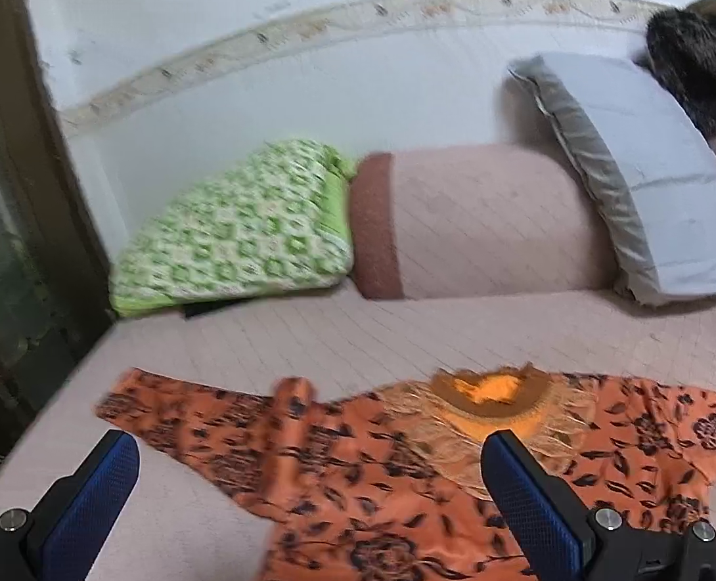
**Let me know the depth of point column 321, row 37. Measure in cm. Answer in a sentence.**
Along the camera's viewing axis, point column 321, row 37 is 85.2 cm out.

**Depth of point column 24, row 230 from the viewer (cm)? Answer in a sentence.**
Relative to the camera, point column 24, row 230 sits at a depth of 85.1 cm.

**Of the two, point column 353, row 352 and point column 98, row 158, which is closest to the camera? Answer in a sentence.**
Weighing point column 353, row 352 against point column 98, row 158 for camera distance, the nearer is point column 353, row 352.

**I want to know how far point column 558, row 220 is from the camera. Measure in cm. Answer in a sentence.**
The estimated depth of point column 558, row 220 from the camera is 68.4 cm.

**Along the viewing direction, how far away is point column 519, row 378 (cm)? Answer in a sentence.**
Looking through the camera, point column 519, row 378 is about 48.1 cm away.

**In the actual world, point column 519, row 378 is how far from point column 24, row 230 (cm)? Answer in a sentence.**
The straight-line distance between point column 519, row 378 and point column 24, row 230 is 125.0 cm.

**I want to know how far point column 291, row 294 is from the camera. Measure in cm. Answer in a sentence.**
By my estimate, point column 291, row 294 is 82.4 cm from the camera.

